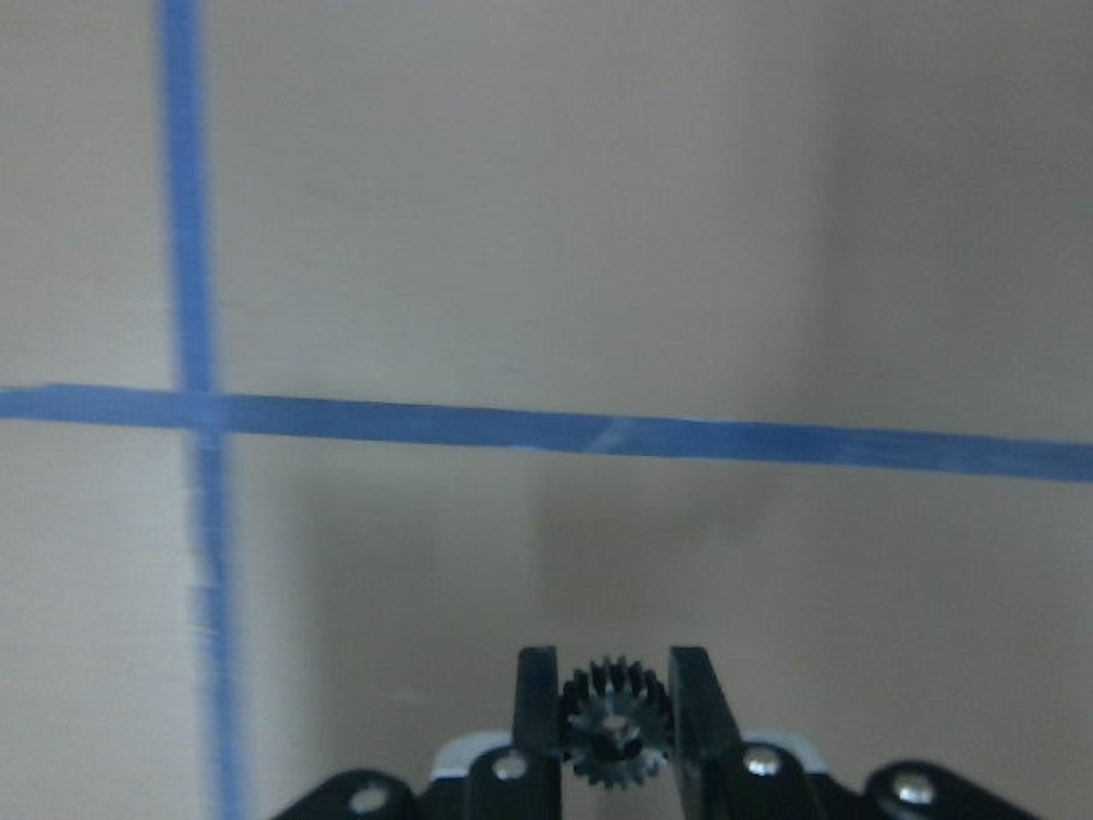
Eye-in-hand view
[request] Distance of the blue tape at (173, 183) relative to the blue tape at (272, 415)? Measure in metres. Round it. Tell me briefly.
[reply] Best guess: 0.06 metres.
